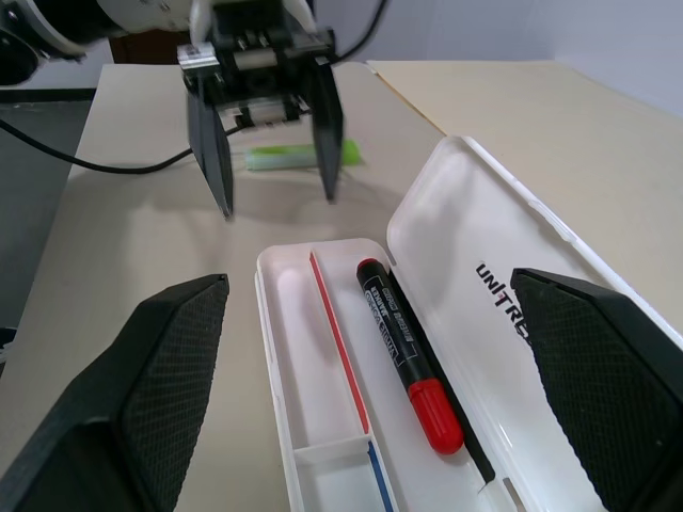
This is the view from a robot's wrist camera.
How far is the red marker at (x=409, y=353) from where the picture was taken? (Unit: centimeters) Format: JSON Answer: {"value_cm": 22.0}
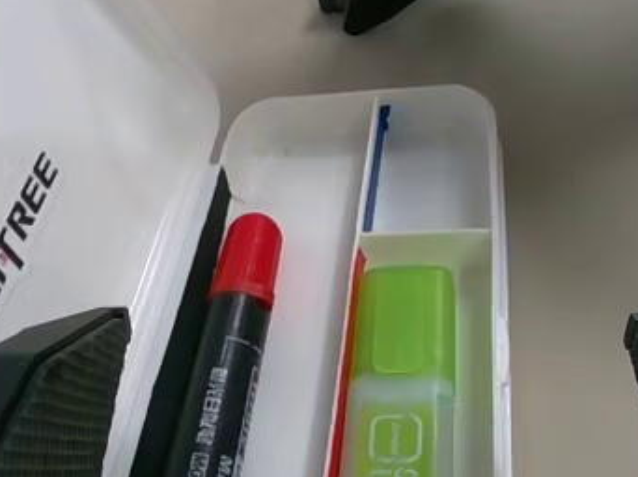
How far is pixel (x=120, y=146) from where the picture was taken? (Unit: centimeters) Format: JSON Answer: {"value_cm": 19.4}
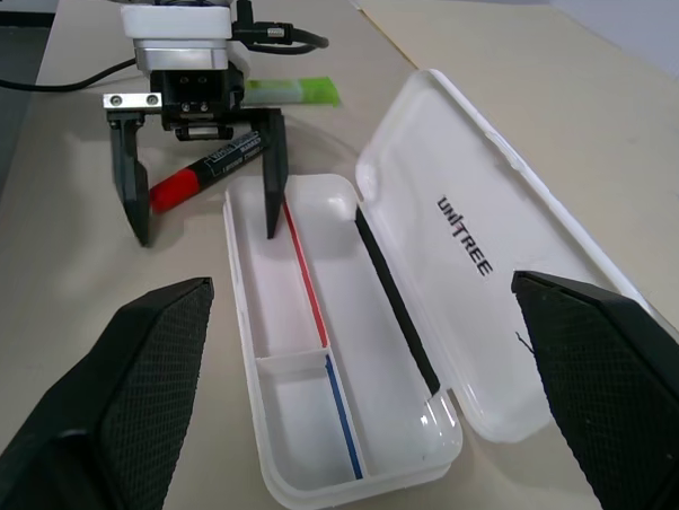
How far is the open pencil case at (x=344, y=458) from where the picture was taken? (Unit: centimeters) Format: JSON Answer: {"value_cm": 20.0}
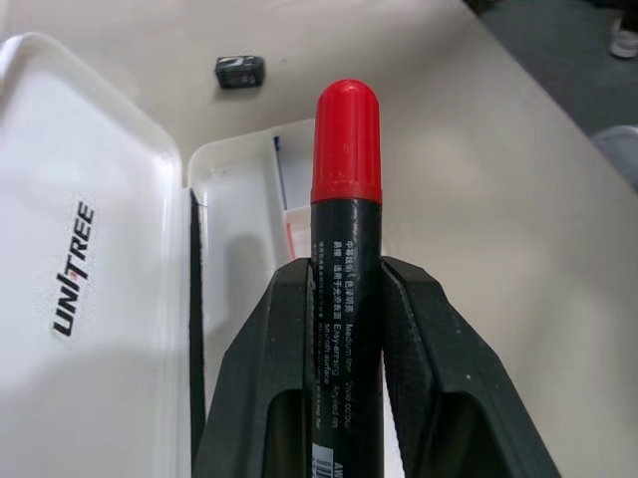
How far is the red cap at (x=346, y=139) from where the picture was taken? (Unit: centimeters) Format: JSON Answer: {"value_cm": 9.7}
